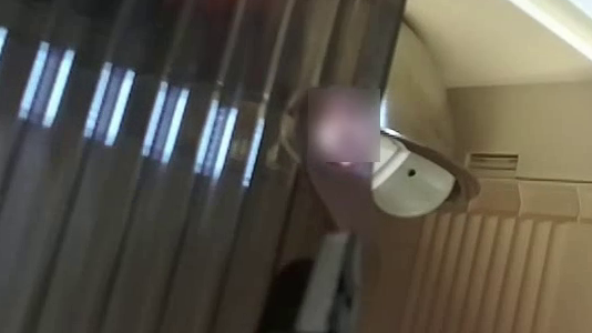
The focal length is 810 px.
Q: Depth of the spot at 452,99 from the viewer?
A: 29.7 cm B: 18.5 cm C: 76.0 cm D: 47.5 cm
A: D: 47.5 cm
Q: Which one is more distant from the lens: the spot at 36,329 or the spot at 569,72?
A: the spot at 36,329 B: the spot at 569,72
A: B: the spot at 569,72
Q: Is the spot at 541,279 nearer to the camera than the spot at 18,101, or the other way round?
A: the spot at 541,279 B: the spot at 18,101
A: B: the spot at 18,101
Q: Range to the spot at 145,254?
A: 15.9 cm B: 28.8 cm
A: A: 15.9 cm
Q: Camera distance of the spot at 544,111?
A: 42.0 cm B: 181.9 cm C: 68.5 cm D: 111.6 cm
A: A: 42.0 cm
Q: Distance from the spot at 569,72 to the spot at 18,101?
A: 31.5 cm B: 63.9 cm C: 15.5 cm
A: A: 31.5 cm
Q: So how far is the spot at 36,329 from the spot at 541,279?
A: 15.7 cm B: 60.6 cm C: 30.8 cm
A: C: 30.8 cm
